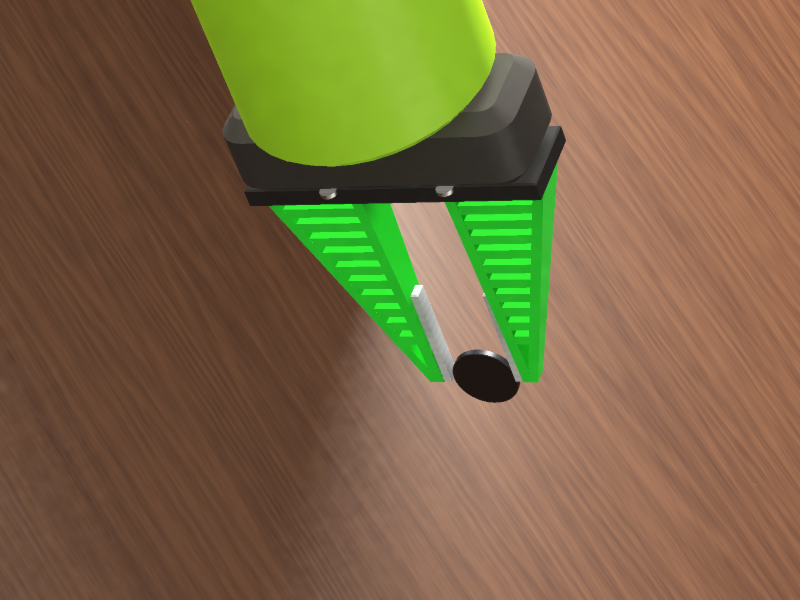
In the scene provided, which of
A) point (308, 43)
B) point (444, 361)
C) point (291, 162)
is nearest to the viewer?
point (308, 43)

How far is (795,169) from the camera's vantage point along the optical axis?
203.4cm

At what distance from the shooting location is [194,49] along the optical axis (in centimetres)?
198.2

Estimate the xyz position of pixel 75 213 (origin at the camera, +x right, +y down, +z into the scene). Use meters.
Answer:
(-0.189, -0.050, 1.914)

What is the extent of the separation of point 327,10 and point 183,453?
1.075 meters

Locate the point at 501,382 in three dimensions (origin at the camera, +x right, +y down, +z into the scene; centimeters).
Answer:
(2.8, 2.3, 92.1)

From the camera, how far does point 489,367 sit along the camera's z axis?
36.16 inches

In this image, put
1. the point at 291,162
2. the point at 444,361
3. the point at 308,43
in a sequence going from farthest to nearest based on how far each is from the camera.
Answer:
the point at 444,361 > the point at 291,162 > the point at 308,43

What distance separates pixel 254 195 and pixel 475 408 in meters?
1.035

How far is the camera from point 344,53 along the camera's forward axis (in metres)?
0.808

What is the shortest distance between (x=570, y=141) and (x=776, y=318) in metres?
0.166

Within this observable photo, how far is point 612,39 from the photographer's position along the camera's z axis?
2050 mm

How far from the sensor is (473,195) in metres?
0.857

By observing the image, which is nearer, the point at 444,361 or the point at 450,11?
the point at 450,11

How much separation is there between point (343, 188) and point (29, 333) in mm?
1022

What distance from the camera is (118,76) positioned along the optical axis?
1962mm

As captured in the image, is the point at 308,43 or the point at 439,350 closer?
the point at 308,43

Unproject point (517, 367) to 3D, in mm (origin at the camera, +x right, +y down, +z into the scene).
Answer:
(33, 19, 912)

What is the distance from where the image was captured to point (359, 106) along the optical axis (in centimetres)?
81.9

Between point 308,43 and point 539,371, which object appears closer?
point 308,43

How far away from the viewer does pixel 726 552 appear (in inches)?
74.91

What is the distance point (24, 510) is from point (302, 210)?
961 millimetres

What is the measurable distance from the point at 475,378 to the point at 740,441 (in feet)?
3.387
